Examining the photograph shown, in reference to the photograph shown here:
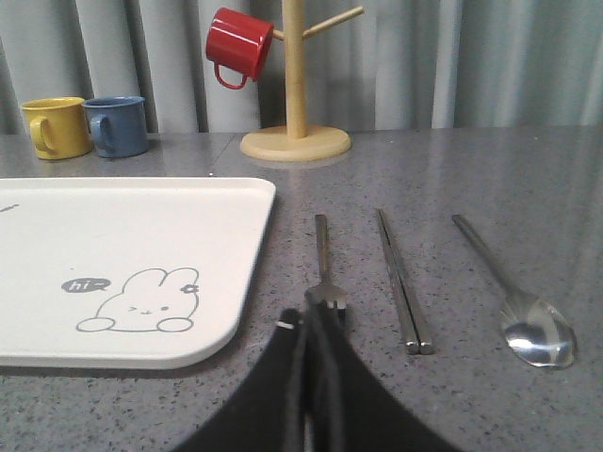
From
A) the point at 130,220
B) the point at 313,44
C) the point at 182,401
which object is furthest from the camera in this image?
the point at 313,44

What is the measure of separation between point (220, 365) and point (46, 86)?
2.074ft

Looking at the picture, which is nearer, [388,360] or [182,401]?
[182,401]

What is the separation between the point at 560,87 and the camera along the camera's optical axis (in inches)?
26.53

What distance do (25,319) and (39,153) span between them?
382 millimetres

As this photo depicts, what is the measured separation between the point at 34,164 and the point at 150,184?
204 millimetres

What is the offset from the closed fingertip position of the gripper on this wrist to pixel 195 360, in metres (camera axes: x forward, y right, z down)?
(0.115, -0.054, 0.040)

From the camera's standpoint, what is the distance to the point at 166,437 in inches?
7.88

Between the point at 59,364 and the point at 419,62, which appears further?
the point at 419,62

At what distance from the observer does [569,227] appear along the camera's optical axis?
1.229 ft

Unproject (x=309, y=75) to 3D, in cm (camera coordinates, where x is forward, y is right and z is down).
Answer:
(67.8, 1.6, -20.3)

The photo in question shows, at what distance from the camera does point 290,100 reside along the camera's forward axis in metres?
0.60

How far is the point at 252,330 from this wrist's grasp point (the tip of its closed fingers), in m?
0.15

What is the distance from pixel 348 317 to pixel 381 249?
91mm

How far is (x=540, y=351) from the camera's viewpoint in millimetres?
242

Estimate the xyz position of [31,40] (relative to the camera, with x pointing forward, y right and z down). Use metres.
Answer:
(0.672, -0.384, -0.252)

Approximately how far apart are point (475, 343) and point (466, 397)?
1.63 inches

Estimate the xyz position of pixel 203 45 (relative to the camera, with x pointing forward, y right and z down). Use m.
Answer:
(0.679, -0.139, -0.247)

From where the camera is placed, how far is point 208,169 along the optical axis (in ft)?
1.77

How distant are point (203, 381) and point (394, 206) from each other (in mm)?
254

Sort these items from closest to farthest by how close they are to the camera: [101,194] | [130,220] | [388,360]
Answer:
[388,360] → [130,220] → [101,194]

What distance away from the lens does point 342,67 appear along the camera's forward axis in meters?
0.68

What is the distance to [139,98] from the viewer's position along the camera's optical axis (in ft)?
2.01

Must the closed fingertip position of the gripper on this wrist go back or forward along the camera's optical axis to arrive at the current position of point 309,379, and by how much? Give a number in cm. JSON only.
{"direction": "back", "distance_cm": 2.4}

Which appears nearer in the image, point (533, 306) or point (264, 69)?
point (533, 306)

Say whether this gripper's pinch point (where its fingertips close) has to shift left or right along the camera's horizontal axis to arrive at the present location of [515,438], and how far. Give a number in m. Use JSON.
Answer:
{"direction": "right", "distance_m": 0.087}

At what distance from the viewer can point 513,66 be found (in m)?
0.65
